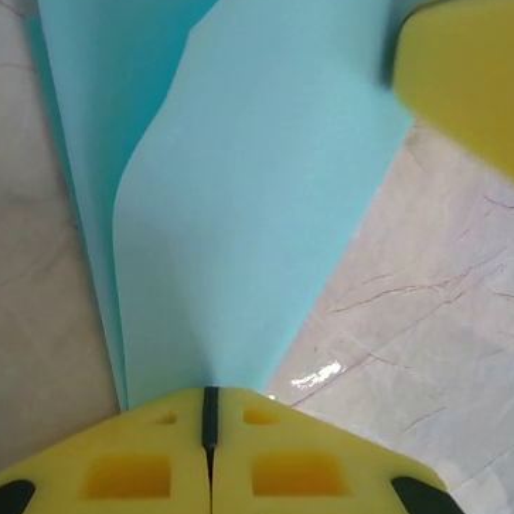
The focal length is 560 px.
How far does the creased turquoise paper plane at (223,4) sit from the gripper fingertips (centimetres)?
6.5

